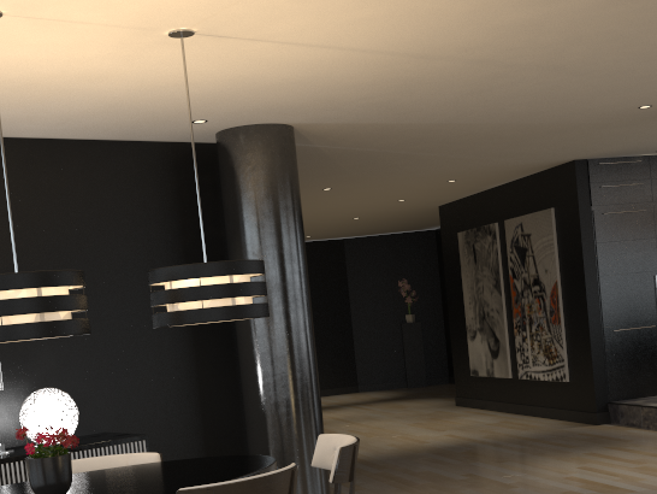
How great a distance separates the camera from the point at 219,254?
7.81 m

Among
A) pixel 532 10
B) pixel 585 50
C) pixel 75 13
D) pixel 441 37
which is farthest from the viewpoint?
pixel 585 50

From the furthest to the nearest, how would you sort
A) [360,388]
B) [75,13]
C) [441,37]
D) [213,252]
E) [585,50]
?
[360,388] → [213,252] → [585,50] → [441,37] → [75,13]

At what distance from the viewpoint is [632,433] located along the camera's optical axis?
9.99 meters

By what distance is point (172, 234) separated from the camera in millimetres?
7596

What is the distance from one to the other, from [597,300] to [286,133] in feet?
15.8

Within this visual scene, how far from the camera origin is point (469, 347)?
45.2ft

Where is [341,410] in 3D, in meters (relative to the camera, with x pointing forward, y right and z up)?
(15.53, 0.19, -2.40)

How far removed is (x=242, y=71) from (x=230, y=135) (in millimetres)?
1590

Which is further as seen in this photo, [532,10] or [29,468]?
[532,10]

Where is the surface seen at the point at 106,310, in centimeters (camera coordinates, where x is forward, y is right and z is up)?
(720, -150, -43)

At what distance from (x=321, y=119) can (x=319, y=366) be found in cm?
1150

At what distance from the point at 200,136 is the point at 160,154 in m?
0.31

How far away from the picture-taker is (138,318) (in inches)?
289

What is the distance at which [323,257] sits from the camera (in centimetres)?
1875

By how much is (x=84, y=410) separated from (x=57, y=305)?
3.04m

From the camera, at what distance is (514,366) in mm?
12632

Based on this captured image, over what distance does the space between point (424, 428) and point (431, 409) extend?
7.38 feet

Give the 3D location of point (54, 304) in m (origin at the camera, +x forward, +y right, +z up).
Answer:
(4.15, -1.07, -0.22)

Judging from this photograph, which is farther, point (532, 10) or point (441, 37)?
point (441, 37)

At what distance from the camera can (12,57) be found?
510 cm

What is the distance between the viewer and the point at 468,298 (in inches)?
540

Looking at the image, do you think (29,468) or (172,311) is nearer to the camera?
(29,468)
